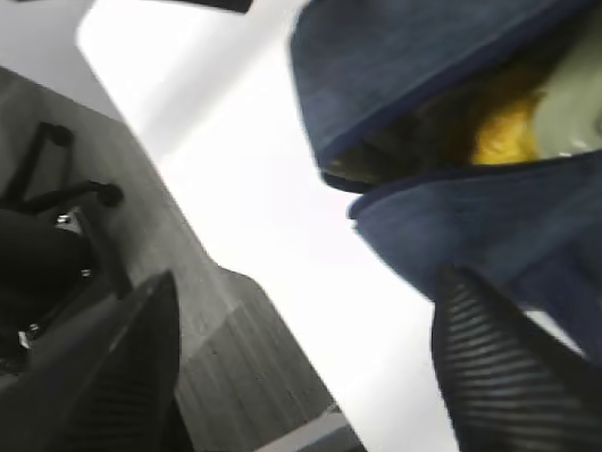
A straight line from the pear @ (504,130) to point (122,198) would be 64 inches long.
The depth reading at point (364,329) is 15 inches.
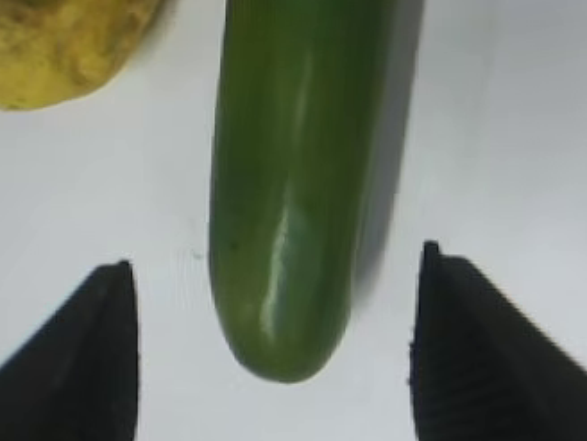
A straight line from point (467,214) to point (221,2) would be 4 inches long.
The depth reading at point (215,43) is 10 inches.
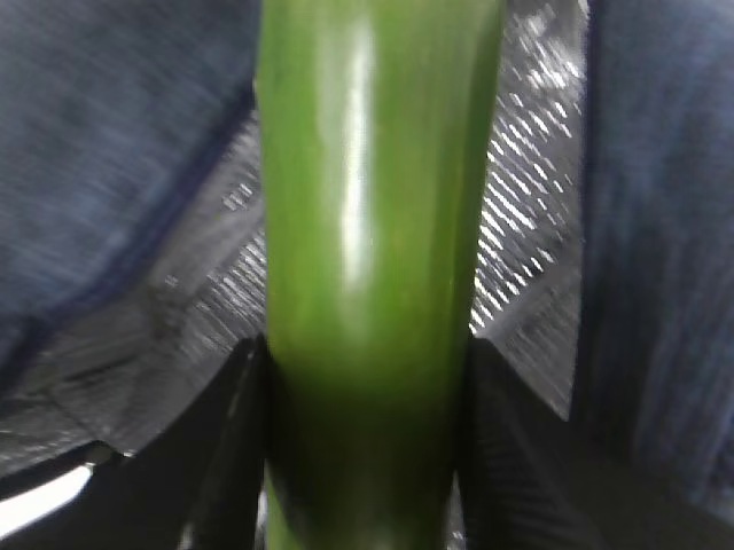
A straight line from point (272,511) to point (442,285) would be 2 inches long.
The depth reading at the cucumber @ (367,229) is 3 inches.
